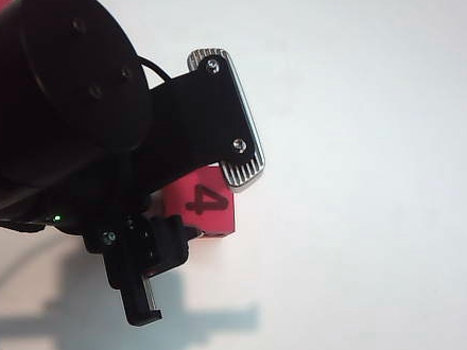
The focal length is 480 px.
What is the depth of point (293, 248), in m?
0.410
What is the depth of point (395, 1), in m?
0.445
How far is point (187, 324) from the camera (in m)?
0.391
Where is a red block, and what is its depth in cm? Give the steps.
Pixel: (202, 197)
Edge pixels: (163, 201), (232, 201)
Apparent span = 232 - 163 = 69 px
Actual span ≈ 5.1 cm
Distance = focal length · actual span / apparent span = 480 · 5.1 / 69 = 35.5 cm
